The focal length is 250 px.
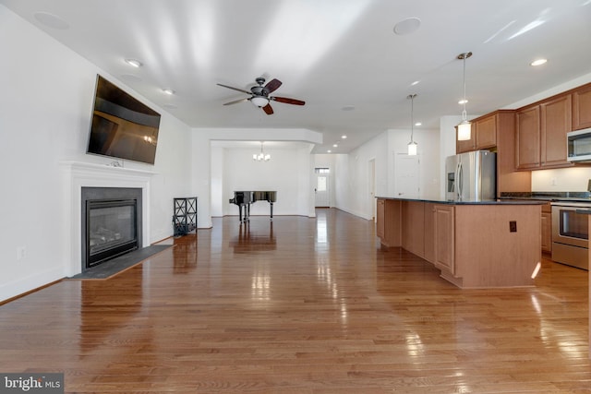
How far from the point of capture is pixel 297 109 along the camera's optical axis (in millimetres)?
5035

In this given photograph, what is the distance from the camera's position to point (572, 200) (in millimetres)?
3330

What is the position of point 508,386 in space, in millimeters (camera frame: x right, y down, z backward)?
(1090, 969, -1284)

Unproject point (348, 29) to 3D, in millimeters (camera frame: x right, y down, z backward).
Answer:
(533, -1676, -2516)

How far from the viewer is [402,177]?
671 centimetres

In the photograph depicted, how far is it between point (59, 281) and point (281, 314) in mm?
2581

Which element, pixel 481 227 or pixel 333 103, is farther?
pixel 333 103

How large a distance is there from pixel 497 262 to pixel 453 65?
2.47m

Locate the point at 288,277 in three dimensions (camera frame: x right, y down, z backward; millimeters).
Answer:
(-80, 931, -2906)

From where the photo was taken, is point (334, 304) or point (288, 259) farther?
point (288, 259)

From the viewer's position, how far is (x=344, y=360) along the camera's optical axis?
1479mm

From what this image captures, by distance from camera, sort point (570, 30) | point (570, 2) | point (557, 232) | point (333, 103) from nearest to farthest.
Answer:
point (570, 2), point (570, 30), point (557, 232), point (333, 103)

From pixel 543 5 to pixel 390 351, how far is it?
3133 millimetres

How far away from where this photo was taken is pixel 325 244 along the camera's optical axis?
4.68 m

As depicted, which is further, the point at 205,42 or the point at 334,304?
the point at 205,42

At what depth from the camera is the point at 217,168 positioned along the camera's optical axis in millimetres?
9336

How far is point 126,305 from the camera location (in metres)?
2.20

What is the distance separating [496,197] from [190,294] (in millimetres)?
5185

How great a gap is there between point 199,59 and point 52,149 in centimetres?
192

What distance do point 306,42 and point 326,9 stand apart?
0.53m

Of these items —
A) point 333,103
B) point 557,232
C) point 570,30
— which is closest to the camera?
point 570,30

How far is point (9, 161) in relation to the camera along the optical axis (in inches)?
90.8

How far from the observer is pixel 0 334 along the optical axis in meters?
1.73
